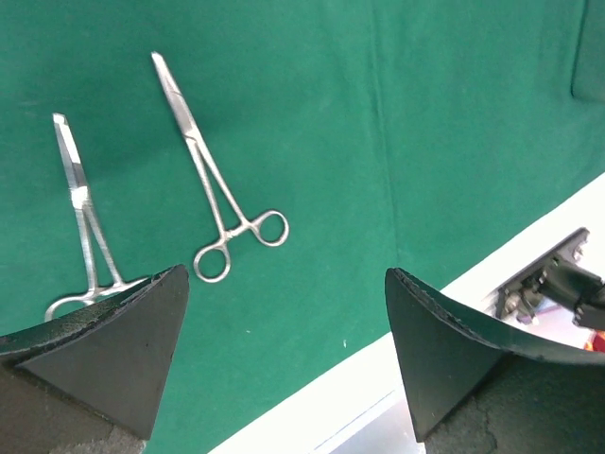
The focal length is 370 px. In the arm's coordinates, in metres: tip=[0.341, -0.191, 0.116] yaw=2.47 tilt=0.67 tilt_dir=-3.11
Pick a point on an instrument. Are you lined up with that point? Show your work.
Instrument: at (200, 153)
Where the gripper would land if it went straight down: (211, 196)
Error right in the image ~ -0.003 m
Error up in the image ~ 0.027 m
Image right, in the arm's axes = (cos(yaw), sin(yaw)) = (cos(2.47), sin(2.47)) = (-0.783, 0.622)
Image up, in the arm's axes = (-sin(yaw), cos(yaw)) = (-0.622, -0.783)
Move = error right * image right + error up * image up = -0.003 * (-0.783, 0.622) + 0.027 * (-0.622, -0.783) = (-0.014, -0.023) m
Target = tip + move = (0.341, -0.191) + (-0.014, -0.023) = (0.327, -0.214) m
Length of the move = sqrt((-0.014)**2 + (-0.023)**2) = 0.027 m
Lined up (within 0.02 m)? 0.027 >= 0.02, so no
